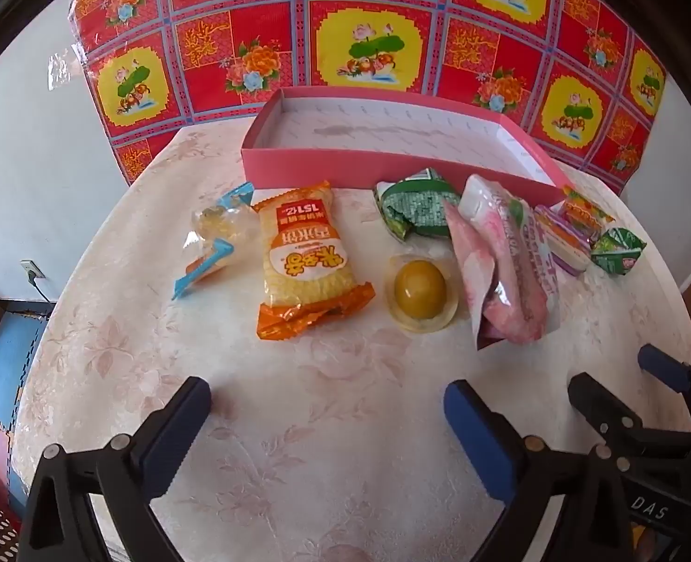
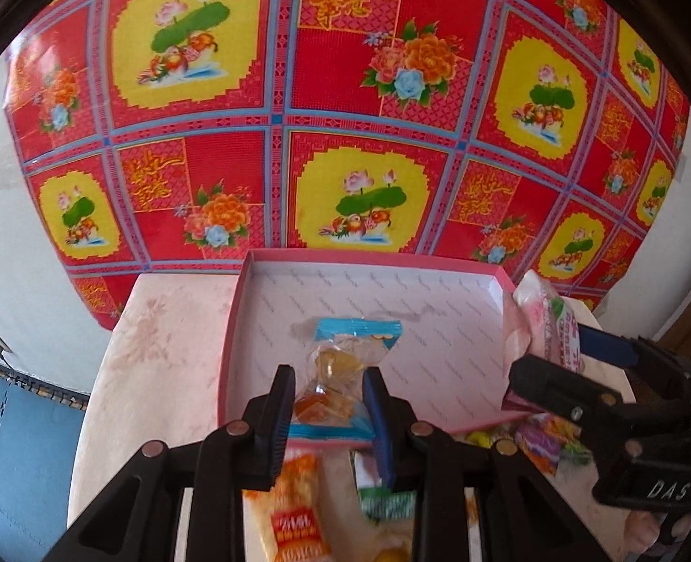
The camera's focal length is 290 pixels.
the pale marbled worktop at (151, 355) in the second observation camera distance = 19.1 cm.
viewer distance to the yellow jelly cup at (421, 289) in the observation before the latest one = 12.8 cm.
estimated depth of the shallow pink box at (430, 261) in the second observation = 29.3 cm.
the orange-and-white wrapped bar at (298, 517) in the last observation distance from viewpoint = 11.8 cm.
